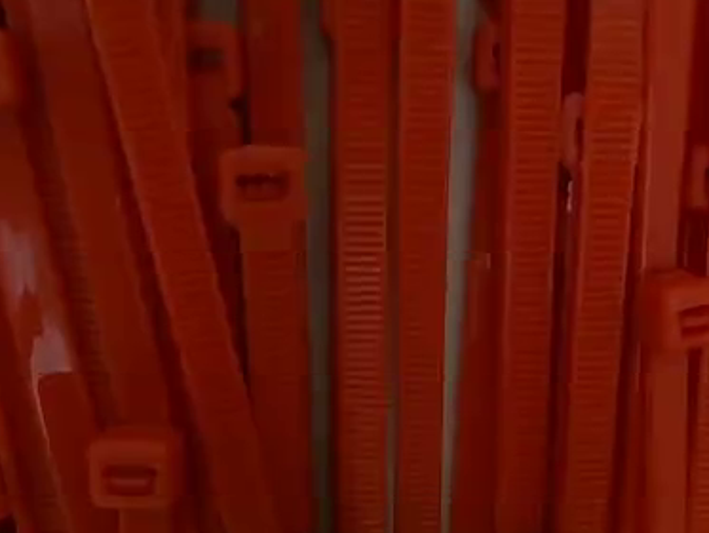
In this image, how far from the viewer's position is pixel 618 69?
0.081 m

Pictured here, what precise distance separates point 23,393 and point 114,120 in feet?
0.105

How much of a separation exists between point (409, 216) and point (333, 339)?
0.056 ft

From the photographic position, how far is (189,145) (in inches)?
3.23

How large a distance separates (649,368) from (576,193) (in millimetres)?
22

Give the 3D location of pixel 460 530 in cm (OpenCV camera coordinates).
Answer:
(1.3, 3.3, 8.9)

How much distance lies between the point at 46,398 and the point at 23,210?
21mm

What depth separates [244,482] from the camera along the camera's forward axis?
0.086m

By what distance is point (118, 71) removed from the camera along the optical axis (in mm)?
80

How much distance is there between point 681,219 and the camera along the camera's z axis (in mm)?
84

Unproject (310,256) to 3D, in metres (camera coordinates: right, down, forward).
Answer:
(-0.005, -0.001, 0.088)

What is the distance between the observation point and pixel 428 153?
0.083 metres

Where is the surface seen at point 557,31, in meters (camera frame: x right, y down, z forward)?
(0.022, -0.026, 0.081)

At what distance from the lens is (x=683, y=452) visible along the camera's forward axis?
8.5 centimetres

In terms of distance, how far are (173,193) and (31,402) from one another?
0.029 meters

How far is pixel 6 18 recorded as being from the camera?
0.273 feet

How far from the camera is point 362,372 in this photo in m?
0.086

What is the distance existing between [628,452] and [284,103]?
57 mm
